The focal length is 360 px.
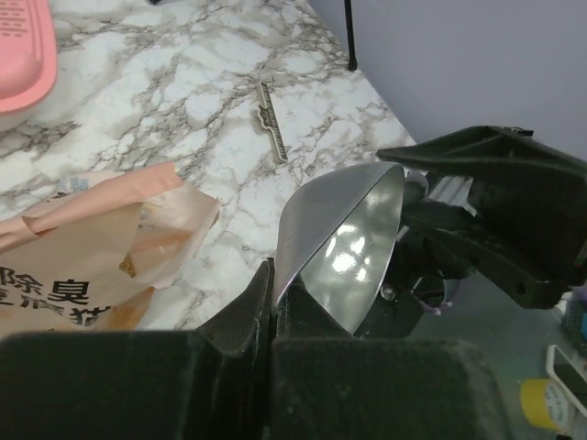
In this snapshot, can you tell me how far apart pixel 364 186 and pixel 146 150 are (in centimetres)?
42.0

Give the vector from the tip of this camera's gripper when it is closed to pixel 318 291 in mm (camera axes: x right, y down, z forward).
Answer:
(18, 15, 32)

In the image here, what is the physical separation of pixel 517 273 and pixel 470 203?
0.265 feet

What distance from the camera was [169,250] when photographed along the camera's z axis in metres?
0.33

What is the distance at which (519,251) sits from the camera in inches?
8.60

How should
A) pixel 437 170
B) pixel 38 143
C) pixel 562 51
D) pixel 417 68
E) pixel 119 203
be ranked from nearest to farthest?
pixel 119 203 → pixel 437 170 → pixel 38 143 → pixel 562 51 → pixel 417 68

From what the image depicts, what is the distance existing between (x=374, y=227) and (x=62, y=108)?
43.9 cm

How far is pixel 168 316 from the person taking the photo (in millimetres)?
427

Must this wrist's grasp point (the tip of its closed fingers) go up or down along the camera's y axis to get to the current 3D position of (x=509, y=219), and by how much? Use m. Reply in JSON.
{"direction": "up", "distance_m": 0.022}

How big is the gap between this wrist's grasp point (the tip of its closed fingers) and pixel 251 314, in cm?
6.0

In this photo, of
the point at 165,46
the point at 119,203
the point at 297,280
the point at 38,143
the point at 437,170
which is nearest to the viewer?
the point at 297,280

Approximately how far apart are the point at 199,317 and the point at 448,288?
47.0 centimetres

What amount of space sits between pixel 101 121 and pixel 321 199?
436 millimetres

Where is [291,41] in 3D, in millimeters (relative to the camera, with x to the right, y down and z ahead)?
(-9, -357, 697)

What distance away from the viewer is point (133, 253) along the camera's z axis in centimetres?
34.6

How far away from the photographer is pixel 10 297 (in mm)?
226

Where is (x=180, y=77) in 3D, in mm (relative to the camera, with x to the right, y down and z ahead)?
(-177, -224, 545)

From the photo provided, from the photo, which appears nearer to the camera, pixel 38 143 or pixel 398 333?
pixel 38 143

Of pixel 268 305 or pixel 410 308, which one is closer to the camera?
pixel 268 305

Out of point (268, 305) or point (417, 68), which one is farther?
point (417, 68)

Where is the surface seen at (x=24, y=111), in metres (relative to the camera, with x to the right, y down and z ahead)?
(-0.271, -0.113, 0.355)

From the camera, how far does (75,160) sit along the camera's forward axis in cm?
43.3

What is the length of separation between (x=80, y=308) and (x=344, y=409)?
25.0 cm

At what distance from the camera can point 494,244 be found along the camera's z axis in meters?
0.22

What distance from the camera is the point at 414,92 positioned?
30.72 inches

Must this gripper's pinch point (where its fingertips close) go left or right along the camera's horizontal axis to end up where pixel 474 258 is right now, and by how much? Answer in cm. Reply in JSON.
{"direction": "right", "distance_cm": 12.0}

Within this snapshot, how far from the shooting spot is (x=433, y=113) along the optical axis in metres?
0.78
